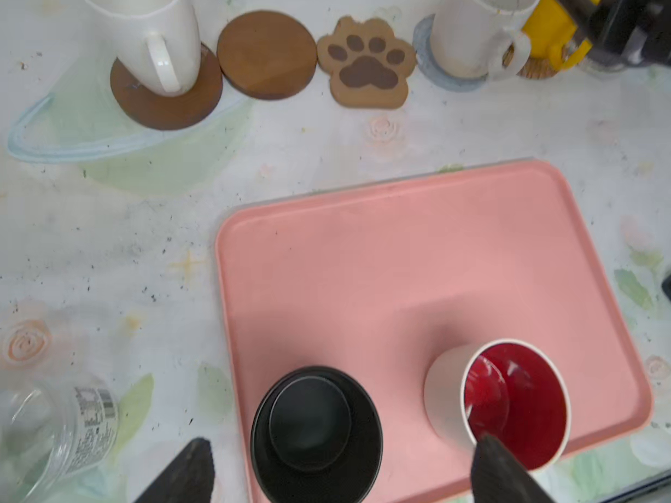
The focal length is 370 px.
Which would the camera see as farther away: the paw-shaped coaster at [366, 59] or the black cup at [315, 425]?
The paw-shaped coaster.
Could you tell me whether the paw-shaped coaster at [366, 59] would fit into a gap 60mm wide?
No.
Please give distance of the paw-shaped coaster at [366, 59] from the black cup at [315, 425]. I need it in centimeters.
37.2cm.
